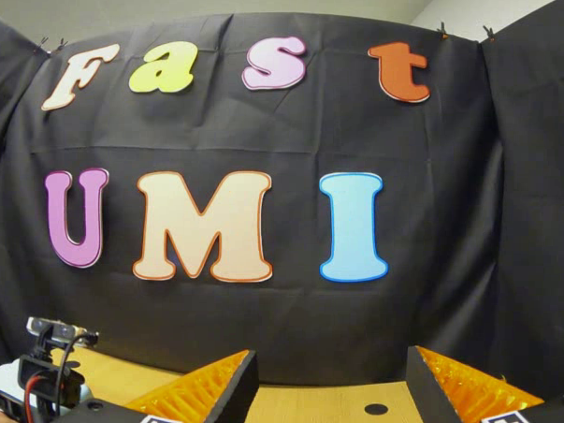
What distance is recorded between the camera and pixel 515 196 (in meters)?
0.65

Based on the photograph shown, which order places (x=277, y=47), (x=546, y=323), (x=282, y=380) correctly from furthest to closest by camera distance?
(x=277, y=47) → (x=282, y=380) → (x=546, y=323)

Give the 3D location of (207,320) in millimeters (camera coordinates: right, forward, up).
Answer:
(-203, 712, -313)

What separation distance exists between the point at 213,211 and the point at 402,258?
50.6 cm

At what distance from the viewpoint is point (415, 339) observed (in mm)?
714

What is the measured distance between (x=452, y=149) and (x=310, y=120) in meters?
0.42

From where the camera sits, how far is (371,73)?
80.9cm

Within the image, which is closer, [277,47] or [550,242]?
[550,242]

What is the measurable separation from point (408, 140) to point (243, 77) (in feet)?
1.74

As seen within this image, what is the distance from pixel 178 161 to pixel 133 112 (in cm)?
26.4

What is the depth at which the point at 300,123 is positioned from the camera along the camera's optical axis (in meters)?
0.79

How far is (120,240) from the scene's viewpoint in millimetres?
729

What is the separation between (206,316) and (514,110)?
1097 mm

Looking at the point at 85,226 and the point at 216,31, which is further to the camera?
the point at 216,31

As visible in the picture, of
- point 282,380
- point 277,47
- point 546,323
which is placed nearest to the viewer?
point 546,323

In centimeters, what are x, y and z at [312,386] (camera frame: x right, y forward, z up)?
(6.4, 70.0, -55.3)

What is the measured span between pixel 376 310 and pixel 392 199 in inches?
13.27

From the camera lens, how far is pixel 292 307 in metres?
0.72

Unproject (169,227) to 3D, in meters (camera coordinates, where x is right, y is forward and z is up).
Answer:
(-0.291, 0.733, -0.045)

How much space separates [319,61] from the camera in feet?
2.65

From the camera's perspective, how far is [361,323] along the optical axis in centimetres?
70.9

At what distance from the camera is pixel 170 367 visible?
27.96 inches

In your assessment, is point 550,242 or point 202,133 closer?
point 550,242
